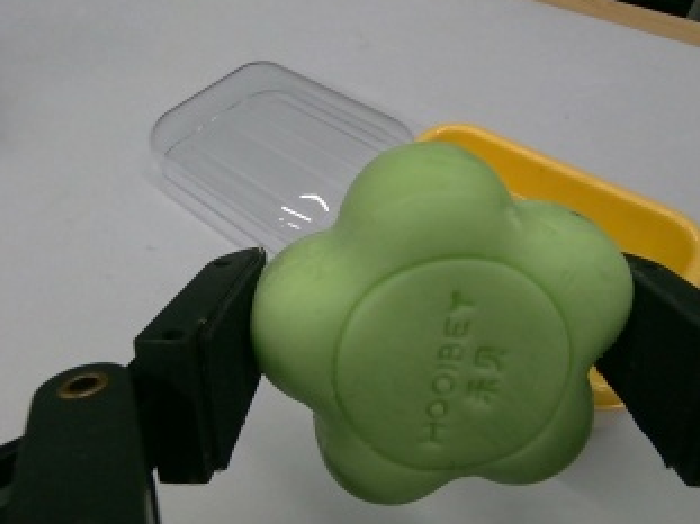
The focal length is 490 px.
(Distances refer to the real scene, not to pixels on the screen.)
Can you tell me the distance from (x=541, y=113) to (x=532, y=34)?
88 millimetres

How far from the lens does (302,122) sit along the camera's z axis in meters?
0.29

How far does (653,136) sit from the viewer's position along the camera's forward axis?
261 millimetres

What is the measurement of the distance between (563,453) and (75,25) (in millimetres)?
448

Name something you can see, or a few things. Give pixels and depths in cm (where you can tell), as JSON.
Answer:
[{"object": "green flower-shaped soap", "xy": [440, 331], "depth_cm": 6.9}, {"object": "clear plastic lid", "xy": [273, 158]}, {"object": "yellow soap dish", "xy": [633, 219], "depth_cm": 19.1}]

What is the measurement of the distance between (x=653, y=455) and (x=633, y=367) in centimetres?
11.6

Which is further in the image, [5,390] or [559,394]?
[5,390]

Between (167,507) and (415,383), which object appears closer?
(415,383)

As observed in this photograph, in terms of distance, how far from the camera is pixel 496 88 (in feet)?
0.98

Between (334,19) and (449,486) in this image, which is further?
(334,19)

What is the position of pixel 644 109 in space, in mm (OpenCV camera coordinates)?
(174, -91, 276)

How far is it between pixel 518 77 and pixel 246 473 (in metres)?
0.27

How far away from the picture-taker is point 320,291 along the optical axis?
71mm

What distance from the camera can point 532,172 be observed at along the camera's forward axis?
210 mm

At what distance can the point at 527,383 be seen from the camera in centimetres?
7.0

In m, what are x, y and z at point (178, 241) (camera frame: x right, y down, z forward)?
(-0.083, -0.010, 0.247)

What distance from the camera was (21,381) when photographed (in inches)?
8.27

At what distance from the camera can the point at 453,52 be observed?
327 mm
